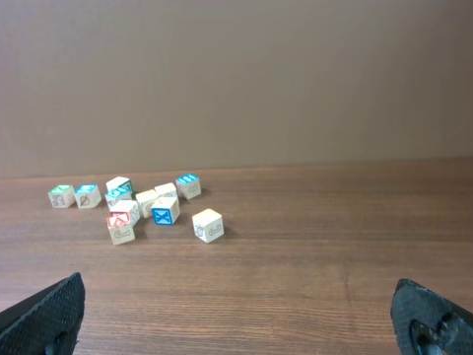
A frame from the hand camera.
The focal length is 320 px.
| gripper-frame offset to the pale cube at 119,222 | 16.4 cm left, 16.7 cm down, 29.8 cm forward |
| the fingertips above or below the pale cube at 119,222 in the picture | below |
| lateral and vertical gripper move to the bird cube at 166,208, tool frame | 10.7 cm left, 16.4 cm down |
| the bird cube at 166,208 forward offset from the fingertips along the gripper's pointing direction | 33.0 cm |
